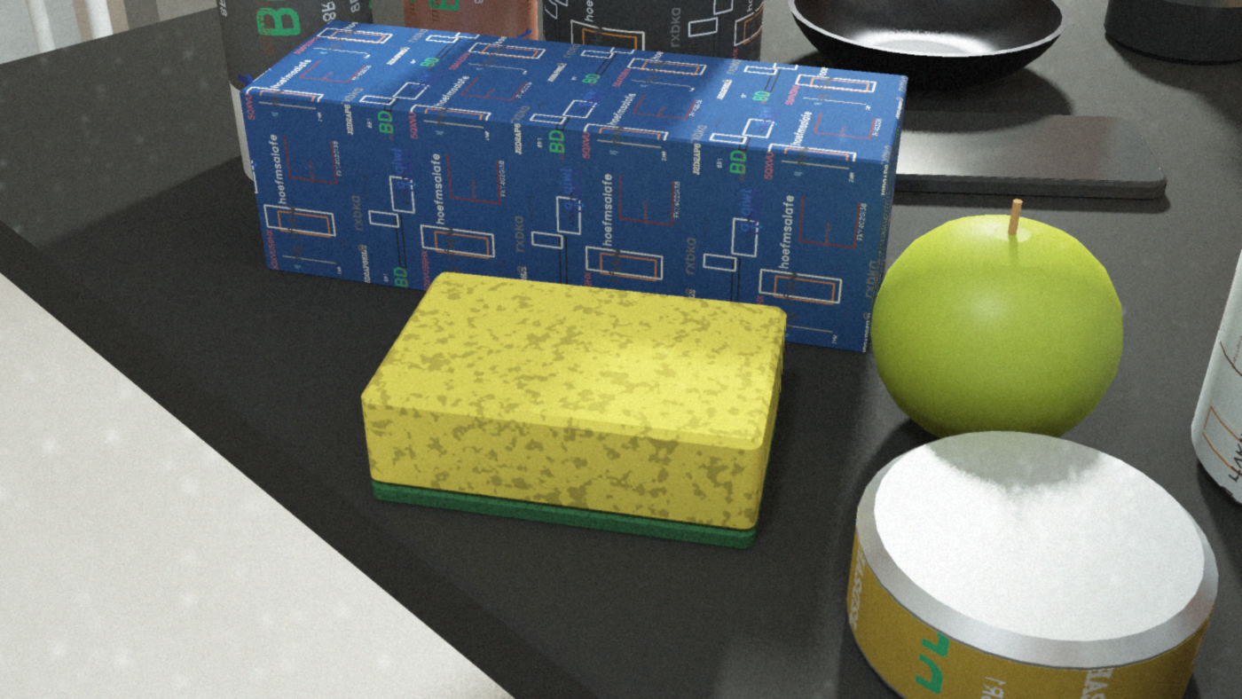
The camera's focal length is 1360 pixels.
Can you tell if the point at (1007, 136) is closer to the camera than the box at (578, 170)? No.
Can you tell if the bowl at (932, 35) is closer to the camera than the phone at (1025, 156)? No.
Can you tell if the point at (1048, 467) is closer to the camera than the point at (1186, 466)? Yes.
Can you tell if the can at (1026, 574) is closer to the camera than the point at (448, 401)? Yes.
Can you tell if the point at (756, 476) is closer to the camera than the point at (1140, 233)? Yes.
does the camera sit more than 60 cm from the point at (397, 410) No.
